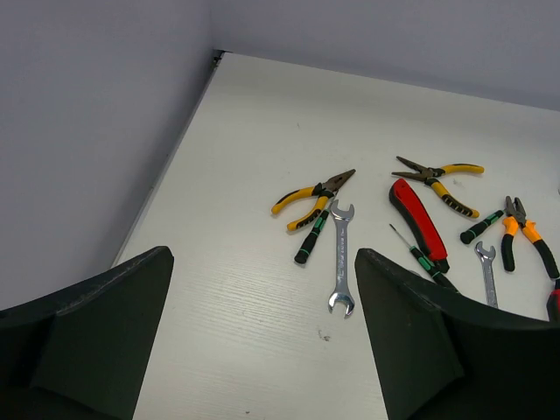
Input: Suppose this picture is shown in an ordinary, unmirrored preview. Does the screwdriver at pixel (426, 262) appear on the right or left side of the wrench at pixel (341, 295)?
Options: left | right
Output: right
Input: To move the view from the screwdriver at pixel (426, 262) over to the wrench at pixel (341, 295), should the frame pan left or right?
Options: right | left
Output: left
